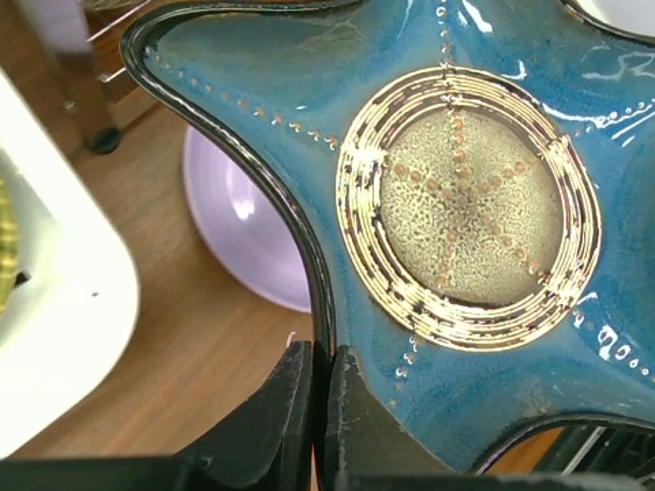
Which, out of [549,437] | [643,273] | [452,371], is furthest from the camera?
[549,437]

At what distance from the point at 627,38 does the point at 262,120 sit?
13.8 centimetres

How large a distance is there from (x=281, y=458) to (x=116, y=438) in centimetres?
31.0

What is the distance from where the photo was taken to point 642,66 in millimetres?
189

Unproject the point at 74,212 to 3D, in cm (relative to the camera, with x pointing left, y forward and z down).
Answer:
(9.0, 19.5, -1.2)

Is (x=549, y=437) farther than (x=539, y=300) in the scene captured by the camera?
Yes

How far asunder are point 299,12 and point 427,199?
69mm

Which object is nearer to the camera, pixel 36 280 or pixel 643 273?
pixel 643 273

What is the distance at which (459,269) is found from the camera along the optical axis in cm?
17.4

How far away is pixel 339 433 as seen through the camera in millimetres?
84

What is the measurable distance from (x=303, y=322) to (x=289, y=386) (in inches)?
10.82

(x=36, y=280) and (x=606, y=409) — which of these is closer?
(x=606, y=409)

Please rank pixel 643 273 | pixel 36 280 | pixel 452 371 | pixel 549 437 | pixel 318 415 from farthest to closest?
1. pixel 549 437
2. pixel 36 280
3. pixel 643 273
4. pixel 452 371
5. pixel 318 415

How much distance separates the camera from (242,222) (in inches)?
14.78

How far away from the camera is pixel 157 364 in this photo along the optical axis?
0.351m

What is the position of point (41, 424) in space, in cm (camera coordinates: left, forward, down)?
(9.7, 18.2, 6.1)

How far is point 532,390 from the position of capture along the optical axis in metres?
0.163

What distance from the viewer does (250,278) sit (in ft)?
1.169

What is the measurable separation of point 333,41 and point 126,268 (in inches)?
4.21

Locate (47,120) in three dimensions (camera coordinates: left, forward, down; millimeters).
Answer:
(180, 352, -80)

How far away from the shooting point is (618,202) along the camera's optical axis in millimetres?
190

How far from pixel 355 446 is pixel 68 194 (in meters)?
0.159

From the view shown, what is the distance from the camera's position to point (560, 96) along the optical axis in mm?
191
